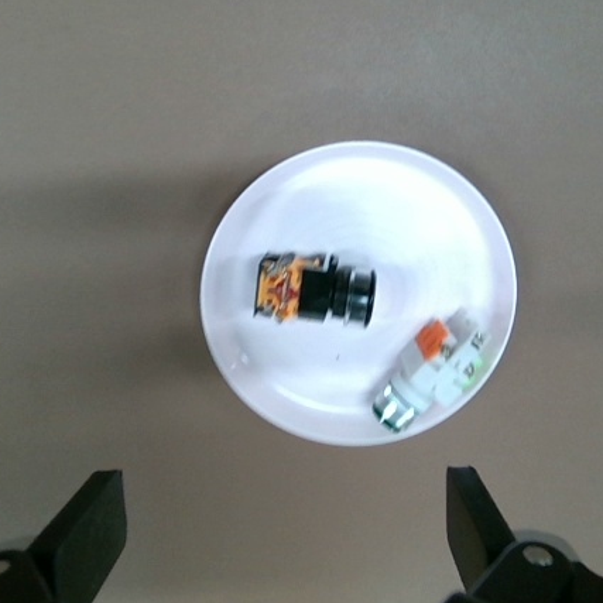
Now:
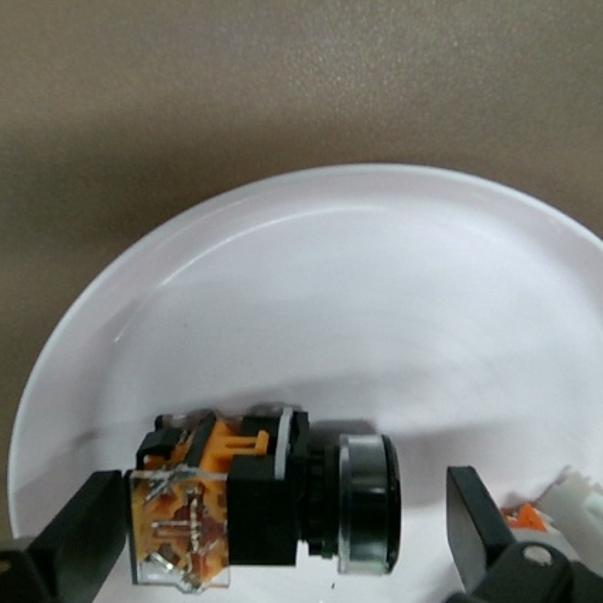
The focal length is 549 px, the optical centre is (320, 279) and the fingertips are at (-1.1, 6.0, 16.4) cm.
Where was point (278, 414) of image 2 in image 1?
[324, 257]
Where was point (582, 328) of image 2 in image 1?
[472, 237]
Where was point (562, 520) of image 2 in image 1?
[454, 328]
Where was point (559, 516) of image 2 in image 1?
[453, 327]
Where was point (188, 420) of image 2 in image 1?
[282, 253]
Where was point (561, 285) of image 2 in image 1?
[463, 214]
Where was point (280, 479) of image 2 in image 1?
[325, 272]
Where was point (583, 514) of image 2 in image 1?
[464, 325]
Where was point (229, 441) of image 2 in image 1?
[303, 260]
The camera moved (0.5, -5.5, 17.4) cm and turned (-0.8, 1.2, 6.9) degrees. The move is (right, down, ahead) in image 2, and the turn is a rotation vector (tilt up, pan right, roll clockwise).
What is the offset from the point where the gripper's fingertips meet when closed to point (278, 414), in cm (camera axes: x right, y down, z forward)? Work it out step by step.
Same point in image 1: (324, 257)
Lens distortion: small
Corrected for the turn = (324, 257) rotated by (0.8, -1.2, -6.9) degrees = (309, 250)
Parallax in y = 250 - 414 = -164 px
Pixels from centre = 250 - 279 = -29 px
Depth = (focal length * move down - pixels from centre * move ahead) / parallax = (549 * (-5.5) - (-29) * 17.4) / (-164) = (-3019.5 - (-504.6)) / (-164) = -2514.9 / (-164) = 15.3 cm
Right of the camera = (x - centre x) * depth / focal length = (278 - 320) * 15.3 / 549 = -1.2 cm
Down from the camera = (y - centre y) * depth / focal length = (414 - 279) * 15.3 / 549 = 3.8 cm
From the fingertips = (right, down, depth) - fingertips = (-1.2, 3.8, 15.3) - (-1.1, 6.0, 16.4) = (-0.1, -2.2, -1.1) cm
Between the fingers? no
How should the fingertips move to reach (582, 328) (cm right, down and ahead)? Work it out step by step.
Same point in image 1: (472, 237)
Lens distortion: small
Corrected for the turn = (472, 237) rotated by (0.8, -1.2, -6.9) degrees = (453, 212)
Parallax in x = 453 - 582 = -129 px
Pixels from centre = 453 - 320 = 133 px
Depth = (focal length * move right - pixels from centre * move ahead) / parallax = (549 * 0.5 - 133 * 17.4) / (-129) = (274.5 - 2314.2) / (-129) = -2039.7 / (-129) = 15.8 cm
Right of the camera = (x - centre x) * depth / focal length = (582 - 320) * 15.8 / 549 = 7.5 cm
Down from the camera = (y - centre y) * depth / focal length = (328 - 279) * 15.8 / 549 = 1.4 cm
From the fingertips = (right, down, depth) - fingertips = (7.5, 1.4, 15.8) - (-1.1, 6.0, 16.4) = (8.6, -4.6, -0.6) cm
Between the fingers? no
